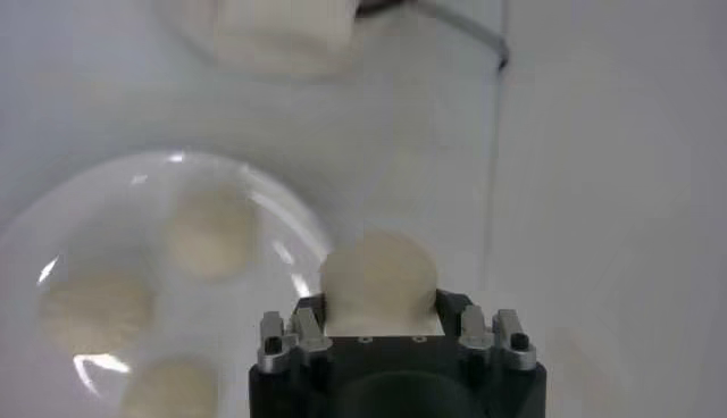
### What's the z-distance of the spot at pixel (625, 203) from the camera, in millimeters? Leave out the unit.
592

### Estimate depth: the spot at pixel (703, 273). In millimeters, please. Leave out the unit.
652

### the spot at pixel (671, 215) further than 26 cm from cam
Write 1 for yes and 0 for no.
1

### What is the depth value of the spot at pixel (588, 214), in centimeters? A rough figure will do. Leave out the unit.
56

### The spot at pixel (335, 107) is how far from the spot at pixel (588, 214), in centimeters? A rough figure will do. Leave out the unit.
41

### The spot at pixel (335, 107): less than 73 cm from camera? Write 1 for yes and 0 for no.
1

